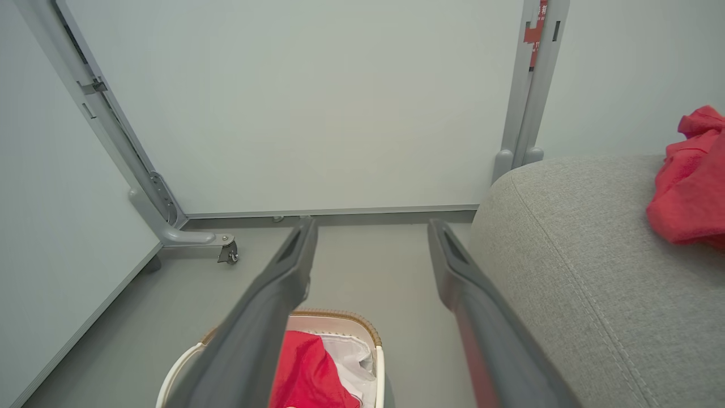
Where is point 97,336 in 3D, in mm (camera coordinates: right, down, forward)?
(-677, 286, 670)

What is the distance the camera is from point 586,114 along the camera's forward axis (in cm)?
60.7

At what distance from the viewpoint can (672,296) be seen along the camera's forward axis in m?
0.20

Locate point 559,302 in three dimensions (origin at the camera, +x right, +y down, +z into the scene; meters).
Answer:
(0.182, 0.073, 0.253)

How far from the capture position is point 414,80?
605mm

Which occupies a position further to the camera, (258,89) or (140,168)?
(140,168)

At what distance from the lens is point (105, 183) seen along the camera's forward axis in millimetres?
645

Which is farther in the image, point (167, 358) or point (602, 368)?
point (167, 358)

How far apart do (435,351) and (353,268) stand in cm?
29.8

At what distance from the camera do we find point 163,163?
809 millimetres

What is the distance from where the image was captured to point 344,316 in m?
0.46

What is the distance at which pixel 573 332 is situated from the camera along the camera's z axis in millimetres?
231

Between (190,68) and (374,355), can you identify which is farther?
(190,68)

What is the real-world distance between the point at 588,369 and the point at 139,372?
2.609ft

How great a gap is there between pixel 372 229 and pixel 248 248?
0.40 metres

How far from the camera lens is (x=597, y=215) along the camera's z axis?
28.6cm

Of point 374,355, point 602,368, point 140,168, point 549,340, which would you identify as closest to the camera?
point 602,368

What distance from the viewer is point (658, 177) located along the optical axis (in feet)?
0.91

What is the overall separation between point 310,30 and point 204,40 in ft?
0.79

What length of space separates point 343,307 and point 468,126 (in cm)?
52.1

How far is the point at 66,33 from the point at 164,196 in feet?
1.49

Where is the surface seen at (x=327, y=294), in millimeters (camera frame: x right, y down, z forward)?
(-91, 175, 694)

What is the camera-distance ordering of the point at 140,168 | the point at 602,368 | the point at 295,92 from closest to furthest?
the point at 602,368
the point at 295,92
the point at 140,168
